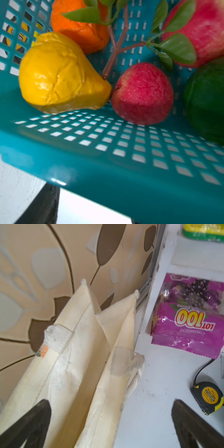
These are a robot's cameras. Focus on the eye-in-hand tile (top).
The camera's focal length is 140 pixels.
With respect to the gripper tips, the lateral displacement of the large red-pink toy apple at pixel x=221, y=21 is 9.3 cm right.
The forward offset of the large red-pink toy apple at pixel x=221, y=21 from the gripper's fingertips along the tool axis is 4.8 cm.
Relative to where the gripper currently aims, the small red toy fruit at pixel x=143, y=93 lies 4.2 cm right and 4.5 cm up.
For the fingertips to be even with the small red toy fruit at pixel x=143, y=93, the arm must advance 3.9 cm.
